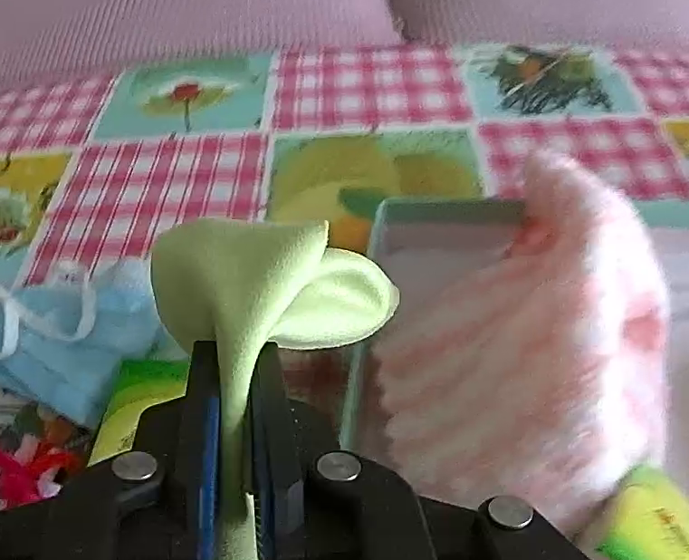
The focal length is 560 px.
<question>how far away is the blue face mask at (72, 333) from the light green cloth at (253, 286)
No need to be exact.</question>
<answer>About 0.13 m</answer>
<question>Depth of the teal tray at (435, 210) from the viewer? No need to be exact.</question>
<answer>About 0.23 m</answer>
<question>What's the distance from my viewpoint to the spot at pixel (475, 328)? No need to be exact.</question>
<answer>About 0.19 m</answer>
<question>Find which of the light green cloth at (253, 286) and the blue face mask at (72, 333) lies farther from the camera.</question>
<answer>The blue face mask</answer>
<question>Is the spot at pixel (404, 317) nearer than 0.1 m to the camera or not?</question>
<answer>No</answer>
<question>Which sits in front relative to the camera, the spot at pixel (237, 540) or the spot at pixel (445, 459)?</question>
<answer>The spot at pixel (237, 540)</answer>
<question>How far does the camera sit from the pink fluffy cloth at (526, 342)? No need to be exact.</question>
<answer>About 0.16 m</answer>
<question>How much is the distance from the teal tray at (435, 210) to the spot at pixel (237, 540)? No need to be exact.</question>
<answer>About 0.16 m</answer>
